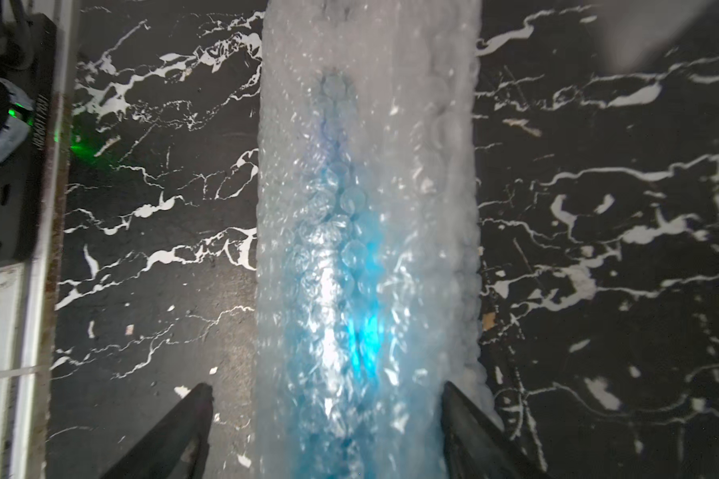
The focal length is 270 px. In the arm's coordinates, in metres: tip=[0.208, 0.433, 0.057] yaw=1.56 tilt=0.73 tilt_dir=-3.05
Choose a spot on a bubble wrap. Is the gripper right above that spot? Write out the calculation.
Bubble wrap: pixel (341, 214)
Where the gripper would land: (325, 397)
Gap right in the picture ≈ 0.006 m
Gap up in the picture ≈ 0.060 m
Picture right, in the arm's axes = (cos(yaw), sin(yaw)) = (cos(1.56), sin(1.56)) = (0.011, 1.000)
Picture up, in the arm's axes = (-sin(yaw), cos(yaw)) = (-1.000, 0.011)
Move = gap right × picture right + gap up × picture up = 0.006 × (0.011, 1.000) + 0.060 × (-1.000, 0.011) = (-0.060, 0.007) m
New position = tip + move = (0.208, 0.433) + (-0.060, 0.007) = (0.148, 0.440) m
Distance to move = √((-0.060)² + 0.007²) = 0.060 m
Lined up (within 0.02 m)? 0.060 ≥ 0.02, so no
